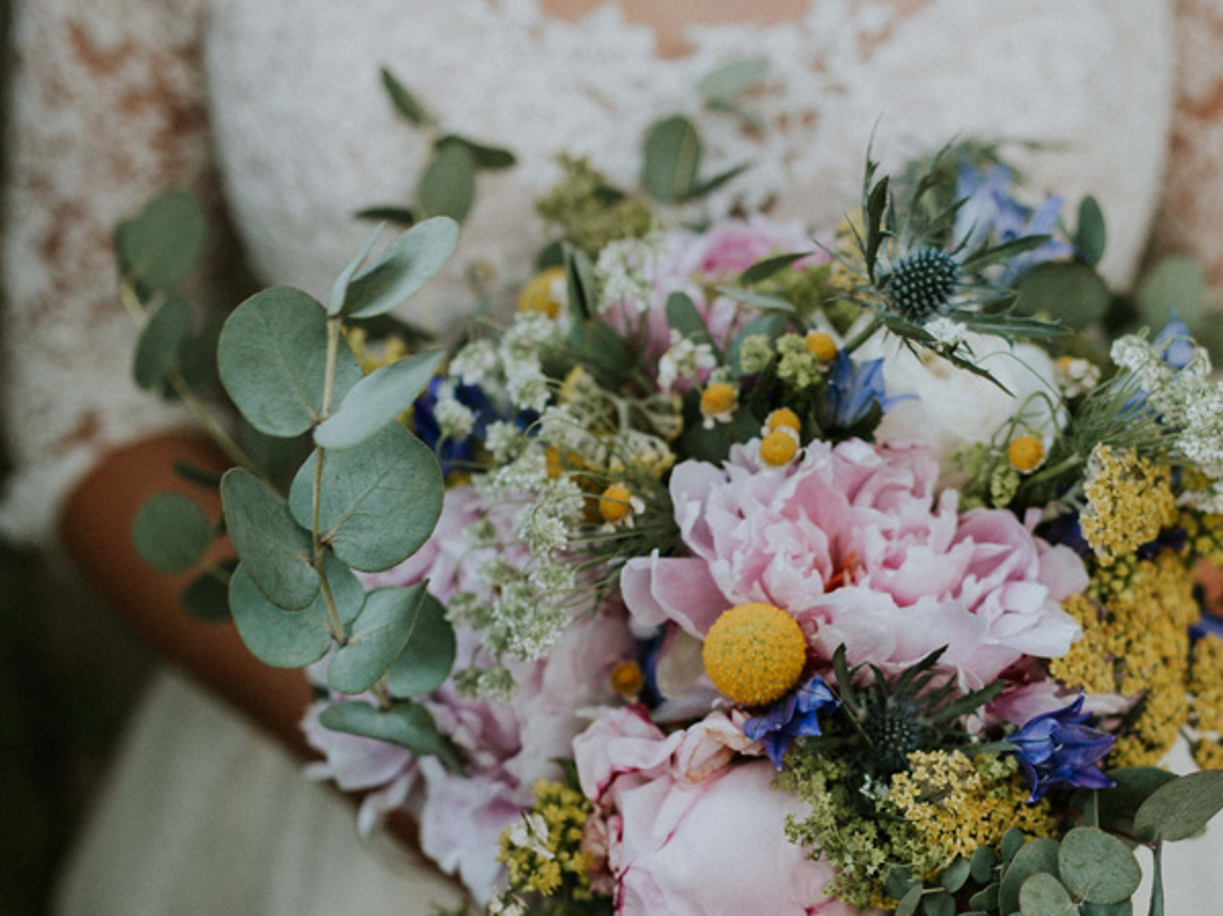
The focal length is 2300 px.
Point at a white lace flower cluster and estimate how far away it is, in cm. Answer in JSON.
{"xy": [1205, 432], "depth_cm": 58.7}
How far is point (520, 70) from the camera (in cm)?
80.6
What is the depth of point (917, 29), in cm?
80.9
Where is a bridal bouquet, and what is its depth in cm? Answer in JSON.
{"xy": [753, 618], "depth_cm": 56.1}
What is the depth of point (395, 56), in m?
0.807
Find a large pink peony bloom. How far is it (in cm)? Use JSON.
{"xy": [862, 559], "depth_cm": 58.1}
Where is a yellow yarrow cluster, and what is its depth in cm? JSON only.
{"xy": [1156, 665], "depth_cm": 60.4}
